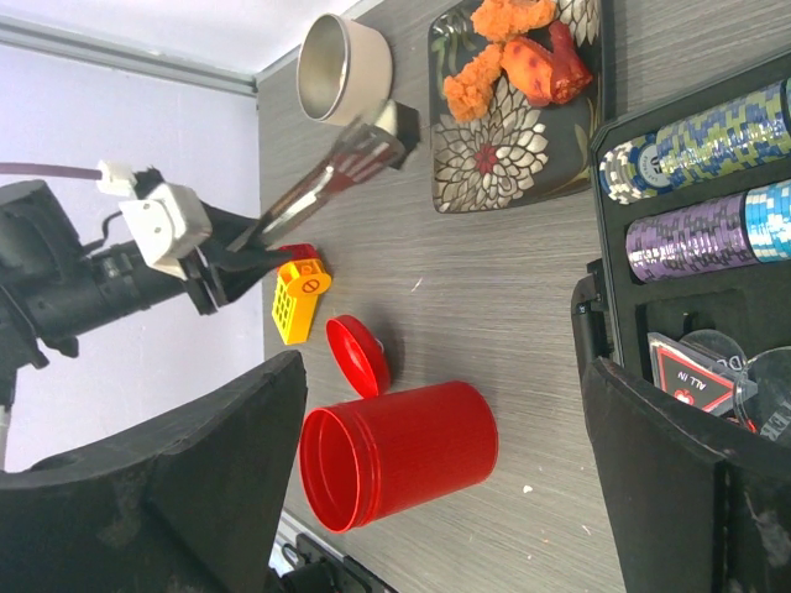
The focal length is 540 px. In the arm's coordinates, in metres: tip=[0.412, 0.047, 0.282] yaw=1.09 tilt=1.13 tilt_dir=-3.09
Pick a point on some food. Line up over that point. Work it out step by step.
Food: at (465, 87)
Spot straight below the gripper: (739, 339)
Error right in the picture: about -0.221 m
Error up in the picture: about 0.215 m
Picture right, in the arm's axes = (cos(yaw), sin(yaw)) = (cos(1.09), sin(1.09)) = (0.462, 0.887)
Picture up, in the arm's axes = (-sin(yaw), cos(yaw)) = (-0.887, 0.462)
Move = error right * picture right + error up * picture up = -0.221 * (0.462, 0.887) + 0.215 * (-0.887, 0.462) = (-0.293, -0.097) m
Target = tip + move = (0.412, 0.047) + (-0.293, -0.097) = (0.119, -0.050) m
Length of the move = sqrt((-0.293)^2 + (-0.097)^2) = 0.309 m
Lined up to begin with (within 0.02 m)? 0.309 >= 0.02, so no
